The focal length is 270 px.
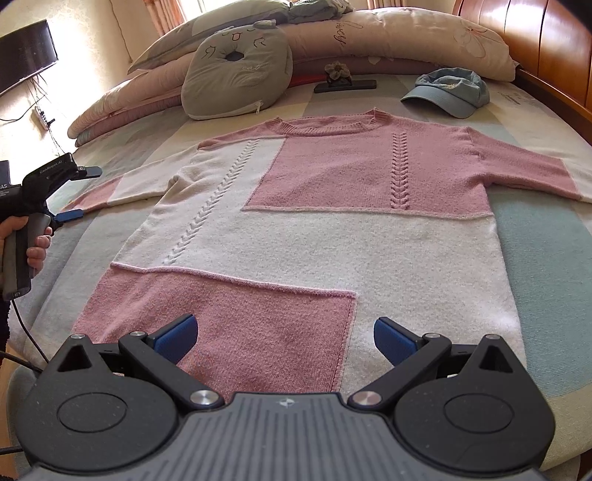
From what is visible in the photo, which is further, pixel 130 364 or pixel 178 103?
pixel 178 103

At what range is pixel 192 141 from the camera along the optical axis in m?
0.547

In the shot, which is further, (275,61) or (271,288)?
(275,61)

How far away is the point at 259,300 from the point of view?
233mm

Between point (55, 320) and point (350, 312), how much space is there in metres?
0.381

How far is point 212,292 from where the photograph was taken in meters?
0.248

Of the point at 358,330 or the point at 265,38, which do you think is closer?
the point at 358,330

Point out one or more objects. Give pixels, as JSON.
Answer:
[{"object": "bed", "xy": [548, 252]}]

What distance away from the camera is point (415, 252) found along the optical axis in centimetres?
22.9

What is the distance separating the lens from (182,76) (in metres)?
0.769

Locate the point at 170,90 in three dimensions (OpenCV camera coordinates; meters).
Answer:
(-0.432, -0.613, 0.831)

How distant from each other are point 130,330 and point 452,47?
0.976m

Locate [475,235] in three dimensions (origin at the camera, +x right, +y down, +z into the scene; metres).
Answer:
(0.185, -0.018, 0.223)

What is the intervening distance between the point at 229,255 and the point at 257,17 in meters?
0.854

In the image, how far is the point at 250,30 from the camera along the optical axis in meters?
0.587

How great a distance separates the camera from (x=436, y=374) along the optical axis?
0.079 m

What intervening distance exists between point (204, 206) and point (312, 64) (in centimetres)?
64.1

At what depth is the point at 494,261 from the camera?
196mm
